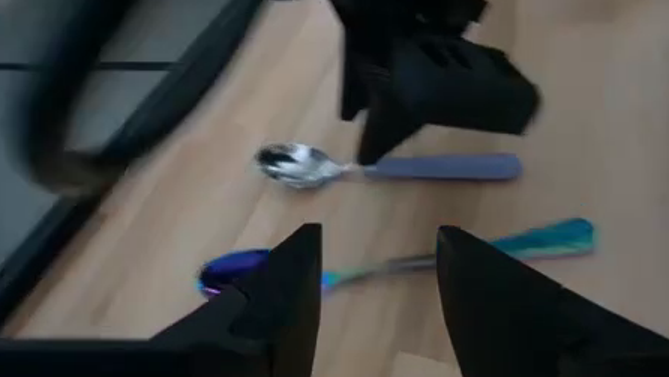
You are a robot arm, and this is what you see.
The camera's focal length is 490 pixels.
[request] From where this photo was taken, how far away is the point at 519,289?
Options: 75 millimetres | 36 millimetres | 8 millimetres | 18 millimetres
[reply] 75 millimetres
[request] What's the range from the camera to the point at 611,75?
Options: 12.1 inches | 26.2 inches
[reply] 12.1 inches
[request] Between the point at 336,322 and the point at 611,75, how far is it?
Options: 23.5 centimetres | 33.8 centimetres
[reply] 23.5 centimetres
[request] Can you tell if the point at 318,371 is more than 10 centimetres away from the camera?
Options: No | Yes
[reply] Yes
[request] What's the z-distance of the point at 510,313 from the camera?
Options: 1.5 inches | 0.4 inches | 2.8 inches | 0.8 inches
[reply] 2.8 inches
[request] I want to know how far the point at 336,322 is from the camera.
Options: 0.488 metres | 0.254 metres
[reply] 0.254 metres
